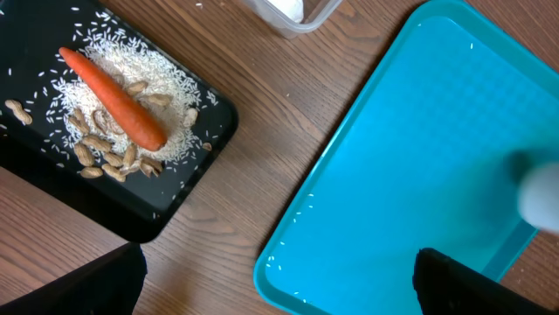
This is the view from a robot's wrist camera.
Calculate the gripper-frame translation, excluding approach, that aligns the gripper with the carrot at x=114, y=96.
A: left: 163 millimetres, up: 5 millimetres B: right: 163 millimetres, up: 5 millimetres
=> A
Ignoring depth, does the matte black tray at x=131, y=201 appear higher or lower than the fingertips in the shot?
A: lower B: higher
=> B
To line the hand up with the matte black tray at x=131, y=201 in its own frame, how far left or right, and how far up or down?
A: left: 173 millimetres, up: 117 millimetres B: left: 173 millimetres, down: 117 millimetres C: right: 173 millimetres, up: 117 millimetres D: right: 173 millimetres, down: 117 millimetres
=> B
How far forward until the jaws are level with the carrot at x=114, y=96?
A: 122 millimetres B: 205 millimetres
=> B
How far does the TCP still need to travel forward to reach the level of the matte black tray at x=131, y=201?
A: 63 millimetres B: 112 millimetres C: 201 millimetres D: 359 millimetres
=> C
